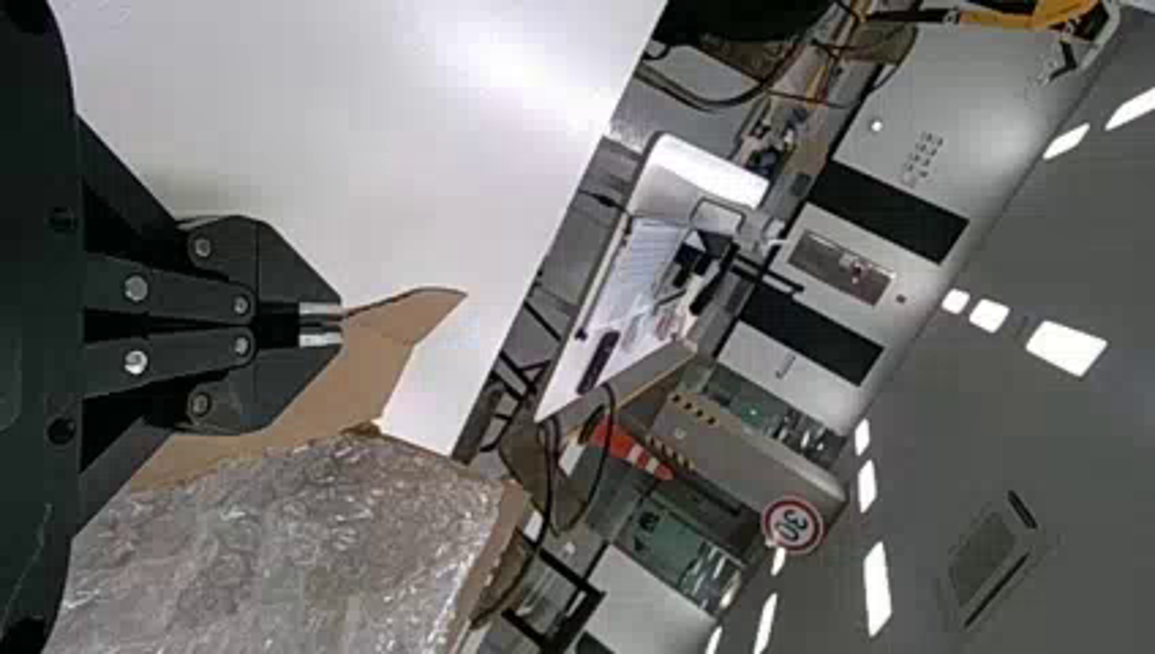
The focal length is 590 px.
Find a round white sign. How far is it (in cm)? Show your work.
Location: (794, 524)
Endpoints: (765, 517), (823, 530)
Size in pixels = sqrt((823 - 765)^2 + (530 - 517)^2) = 59 px
True size ≈ 44.1 cm
Distance from the camera = focal length * true size / size in pixels = 590 * 44.1 / 59 = 441.0 cm
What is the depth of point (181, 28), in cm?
20.2
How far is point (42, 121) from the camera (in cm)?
9.8
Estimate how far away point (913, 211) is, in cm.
931.5
